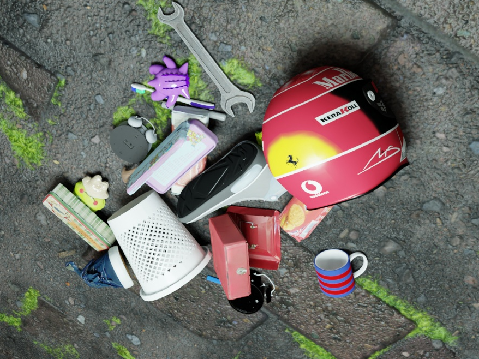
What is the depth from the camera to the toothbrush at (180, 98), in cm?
105.2
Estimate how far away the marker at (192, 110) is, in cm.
105.0
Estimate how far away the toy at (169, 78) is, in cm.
101.1
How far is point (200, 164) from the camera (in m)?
1.07
